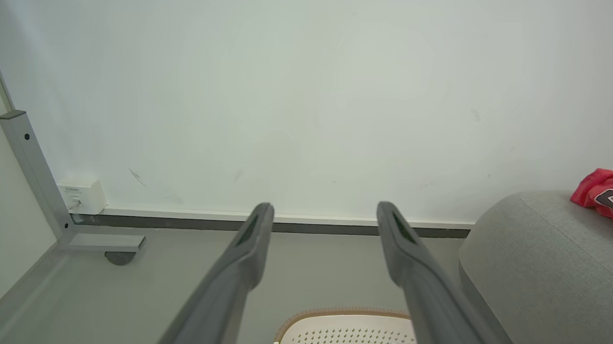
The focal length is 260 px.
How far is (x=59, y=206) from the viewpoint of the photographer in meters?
0.60

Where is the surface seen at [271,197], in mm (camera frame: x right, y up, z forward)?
(-103, -78, 779)

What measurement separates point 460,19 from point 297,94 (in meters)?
0.41

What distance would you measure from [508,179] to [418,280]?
94.9 centimetres

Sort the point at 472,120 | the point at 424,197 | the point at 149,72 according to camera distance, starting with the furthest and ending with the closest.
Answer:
the point at 424,197, the point at 472,120, the point at 149,72

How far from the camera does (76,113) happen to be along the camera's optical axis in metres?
0.65

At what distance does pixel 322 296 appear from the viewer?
2.101 ft

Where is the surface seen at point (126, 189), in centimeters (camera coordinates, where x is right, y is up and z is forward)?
(-51.2, -5.1, 74.7)

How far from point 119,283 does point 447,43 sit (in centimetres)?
98.6

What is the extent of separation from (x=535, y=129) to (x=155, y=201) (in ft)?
3.73

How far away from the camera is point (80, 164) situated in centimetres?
70.5

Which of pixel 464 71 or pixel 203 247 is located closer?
pixel 464 71

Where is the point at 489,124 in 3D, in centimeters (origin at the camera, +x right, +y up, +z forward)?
(51.4, 13.4, 69.9)

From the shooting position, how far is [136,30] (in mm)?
575

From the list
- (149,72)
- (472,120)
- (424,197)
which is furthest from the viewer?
(424,197)

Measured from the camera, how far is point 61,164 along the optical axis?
2.310 feet

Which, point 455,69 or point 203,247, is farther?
point 203,247

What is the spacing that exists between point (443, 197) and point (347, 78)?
49.7 cm

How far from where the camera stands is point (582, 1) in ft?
1.84

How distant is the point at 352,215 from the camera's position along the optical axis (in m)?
0.82

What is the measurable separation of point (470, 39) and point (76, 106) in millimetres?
959

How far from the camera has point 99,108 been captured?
0.64 m

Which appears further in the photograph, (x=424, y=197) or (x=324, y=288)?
(x=424, y=197)
